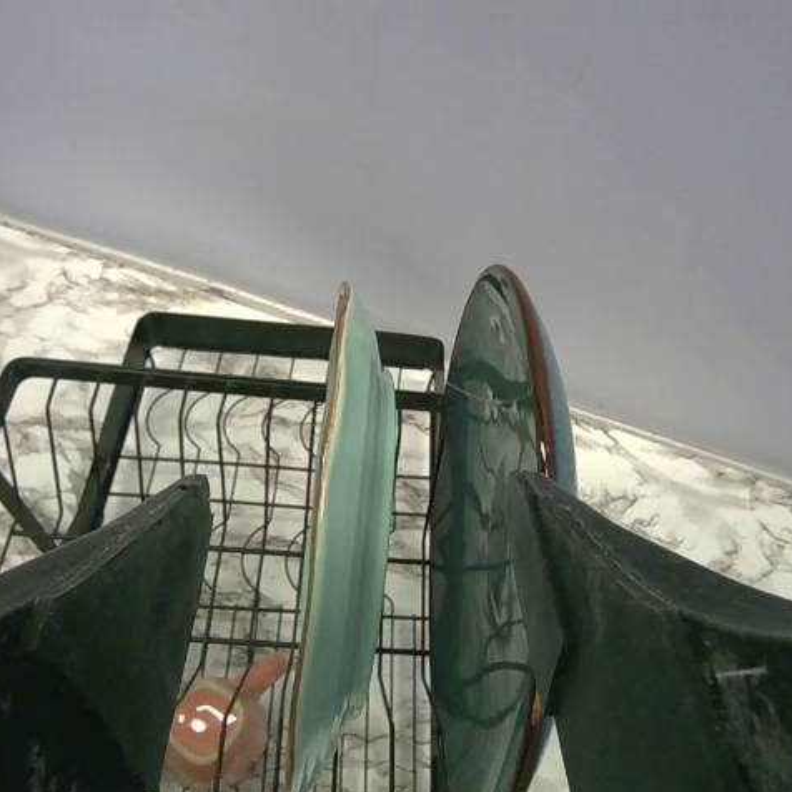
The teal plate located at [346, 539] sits 0.037 metres from the gripper's fingertips.
